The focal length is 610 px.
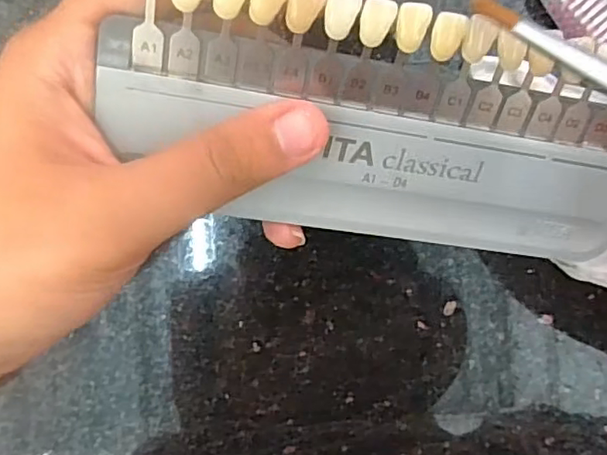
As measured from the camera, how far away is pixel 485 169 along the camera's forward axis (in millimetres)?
163

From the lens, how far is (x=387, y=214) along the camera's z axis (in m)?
0.174

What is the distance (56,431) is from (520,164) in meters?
0.168

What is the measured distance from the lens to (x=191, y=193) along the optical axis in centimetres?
14.0

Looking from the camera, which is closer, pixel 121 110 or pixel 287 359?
pixel 121 110

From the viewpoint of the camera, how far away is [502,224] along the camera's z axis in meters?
0.176

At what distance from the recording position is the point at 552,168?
16.3 cm

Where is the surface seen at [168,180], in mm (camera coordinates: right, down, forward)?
(-30, -11, 139)

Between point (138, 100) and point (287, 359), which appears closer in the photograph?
point (138, 100)

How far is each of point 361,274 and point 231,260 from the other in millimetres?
44

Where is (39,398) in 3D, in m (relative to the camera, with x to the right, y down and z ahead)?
(-0.085, 0.054, 0.208)

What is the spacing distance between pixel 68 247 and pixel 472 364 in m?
0.141

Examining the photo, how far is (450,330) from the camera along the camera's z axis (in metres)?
0.213

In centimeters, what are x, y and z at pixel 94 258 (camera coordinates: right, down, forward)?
(-4.6, 0.6, 13.9)

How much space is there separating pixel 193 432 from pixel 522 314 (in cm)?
11.9

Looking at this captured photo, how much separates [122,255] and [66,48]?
0.049 metres

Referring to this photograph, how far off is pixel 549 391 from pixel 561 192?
3.29 inches

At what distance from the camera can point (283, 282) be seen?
0.684 ft

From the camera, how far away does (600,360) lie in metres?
0.216

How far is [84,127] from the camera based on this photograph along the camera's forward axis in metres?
0.146

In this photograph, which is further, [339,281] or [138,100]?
[339,281]
